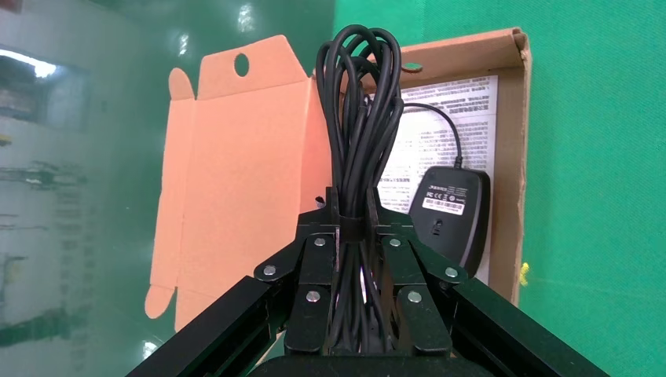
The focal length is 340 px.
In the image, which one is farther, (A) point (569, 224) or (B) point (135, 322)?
(B) point (135, 322)

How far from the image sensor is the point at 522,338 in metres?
0.083

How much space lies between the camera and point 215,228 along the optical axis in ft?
1.350

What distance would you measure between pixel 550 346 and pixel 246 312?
7.6cm

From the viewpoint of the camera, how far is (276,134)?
0.366 m

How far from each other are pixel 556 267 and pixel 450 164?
0.329ft

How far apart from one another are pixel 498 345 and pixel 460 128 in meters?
0.203

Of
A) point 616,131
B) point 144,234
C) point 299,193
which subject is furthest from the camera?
point 144,234

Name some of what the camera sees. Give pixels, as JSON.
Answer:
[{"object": "bundled black data cable", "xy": [357, 118]}]

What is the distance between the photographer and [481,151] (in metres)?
0.253

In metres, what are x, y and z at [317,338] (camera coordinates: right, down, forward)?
(-0.004, 0.035, 0.082)

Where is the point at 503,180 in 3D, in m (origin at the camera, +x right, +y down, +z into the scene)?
(0.122, -0.009, 0.244)

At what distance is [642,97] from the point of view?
0.204 m

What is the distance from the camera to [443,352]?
79 millimetres

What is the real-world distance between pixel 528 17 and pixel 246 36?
12.08 inches

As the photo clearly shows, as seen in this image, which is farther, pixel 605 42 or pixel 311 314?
pixel 605 42

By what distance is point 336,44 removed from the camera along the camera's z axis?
0.149m

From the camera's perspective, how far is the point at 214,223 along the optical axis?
1.356 feet
